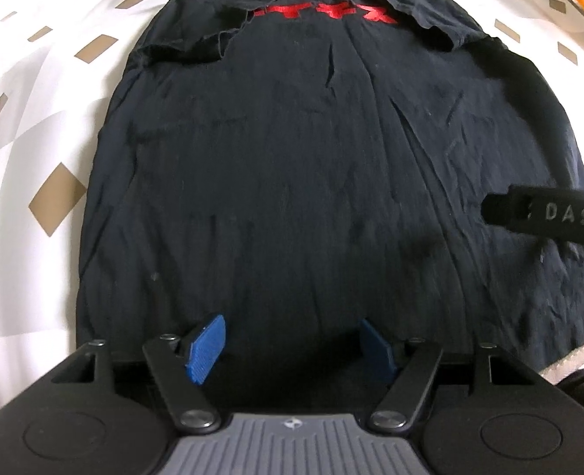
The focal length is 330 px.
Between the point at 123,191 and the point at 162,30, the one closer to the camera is the point at 123,191.
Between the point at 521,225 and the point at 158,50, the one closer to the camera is the point at 521,225.
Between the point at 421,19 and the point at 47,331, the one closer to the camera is the point at 47,331.
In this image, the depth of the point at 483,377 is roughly 70 mm.
